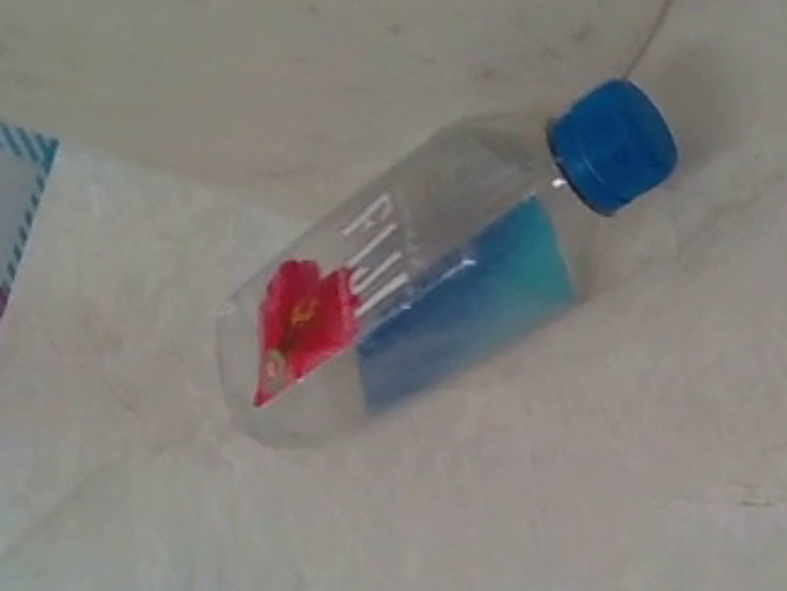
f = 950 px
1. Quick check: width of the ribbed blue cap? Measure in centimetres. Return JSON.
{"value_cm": 3.0}
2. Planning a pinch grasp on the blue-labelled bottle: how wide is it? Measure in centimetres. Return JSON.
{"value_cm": 6.5}
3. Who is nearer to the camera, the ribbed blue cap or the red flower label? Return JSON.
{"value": "ribbed blue cap"}
